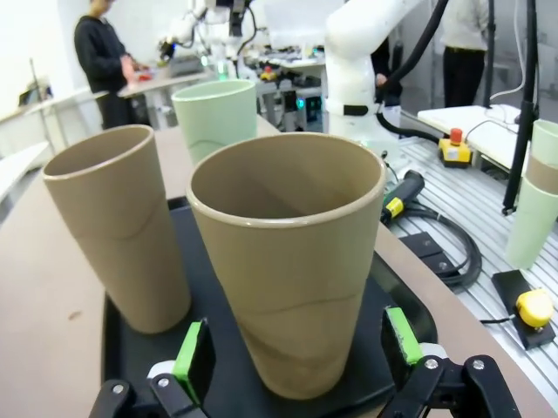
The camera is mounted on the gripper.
Comparing the surface at (515,317) with the surface at (194,17), the nearer to the camera is the surface at (515,317).
Comparing the surface at (207,200) with the surface at (301,12), the nearer to the camera is the surface at (207,200).
Comparing the surface at (466,266) with the surface at (400,380), the nearer to the camera is the surface at (400,380).
The camera sees the surface at (109,53) at a depth of 162.8 cm.
The distance from the surface at (301,12) to the surface at (207,200) is 220.3 cm.
